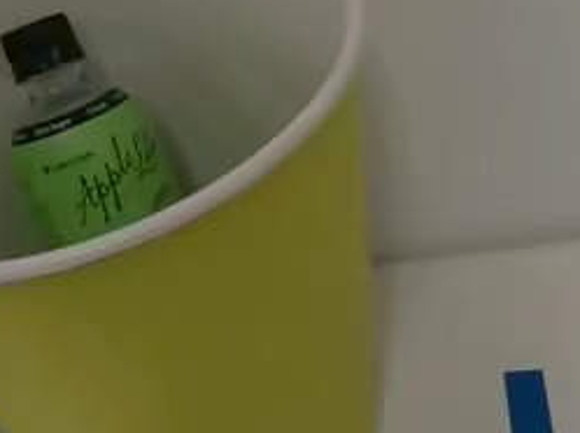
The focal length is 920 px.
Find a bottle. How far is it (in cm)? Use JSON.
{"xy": [85, 157], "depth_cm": 38.6}
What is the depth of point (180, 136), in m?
0.439
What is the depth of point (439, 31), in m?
0.424
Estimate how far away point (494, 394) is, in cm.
44.2
